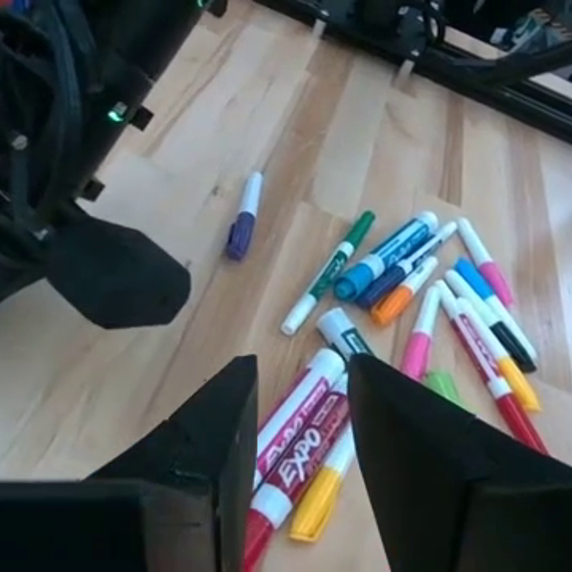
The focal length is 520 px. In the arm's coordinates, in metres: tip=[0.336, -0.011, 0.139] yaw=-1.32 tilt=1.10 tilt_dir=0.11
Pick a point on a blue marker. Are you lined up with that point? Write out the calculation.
Blue marker: at (410, 235)
Where the gripper would land, going straight down: (196, 564)
Offset right in the picture ~ 0.134 m
Offset up in the picture ~ 0.218 m
Picture right, in the arm's axes = (cos(yaw), sin(yaw)) = (cos(-1.32), sin(-1.32)) = (0.248, -0.969)
Picture up, in the arm's axes = (-sin(yaw), cos(yaw)) = (0.969, 0.248)
Move = offset right * picture right + offset up * picture up = 0.134 * (0.248, -0.969) + 0.218 * (0.969, 0.248) = (0.244, -0.076) m
New position = tip + move = (0.336, -0.011) + (0.244, -0.076) = (0.580, -0.087) m
Length of the move = sqrt(0.244**2 + (-0.076)**2) = 0.256 m
Lined up (within 0.02 m)? 0.256 >= 0.02, so no
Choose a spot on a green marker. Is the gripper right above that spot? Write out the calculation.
Green marker: at (347, 247)
Where the gripper would land, going straight down: (196, 564)
Offset right in the picture ~ 0.085 m
Offset up in the picture ~ 0.200 m
Picture right, in the arm's axes = (cos(yaw), sin(yaw)) = (cos(-1.32), sin(-1.32)) = (0.248, -0.969)
Picture up, in the arm's axes = (-sin(yaw), cos(yaw)) = (0.969, 0.248)
Move = offset right * picture right + offset up * picture up = 0.085 * (0.248, -0.969) + 0.200 * (0.969, 0.248) = (0.215, -0.033) m
New position = tip + move = (0.336, -0.011) + (0.215, -0.033) = (0.551, -0.044) m
Length of the move = sqrt(0.215**2 + (-0.033)**2) = 0.218 m
Lined up (within 0.02 m)? 0.218 >= 0.02, so no
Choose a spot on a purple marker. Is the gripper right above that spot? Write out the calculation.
Purple marker: at (237, 243)
Where the gripper would land, going straight down: (196, 564)
Offset right in the picture ~ 0.009 m
Offset up in the picture ~ 0.183 m
Picture right, in the arm's axes = (cos(yaw), sin(yaw)) = (cos(-1.32), sin(-1.32)) = (0.248, -0.969)
Picture up, in the arm's axes = (-sin(yaw), cos(yaw)) = (0.969, 0.248)
Move = offset right * picture right + offset up * picture up = 0.009 * (0.248, -0.969) + 0.183 * (0.969, 0.248) = (0.180, 0.037) m
New position = tip + move = (0.336, -0.011) + (0.180, 0.037) = (0.516, 0.026) m
Length of the move = sqrt(0.180**2 + 0.037**2) = 0.184 m
Lined up (within 0.02 m)? 0.184 >= 0.02, so no
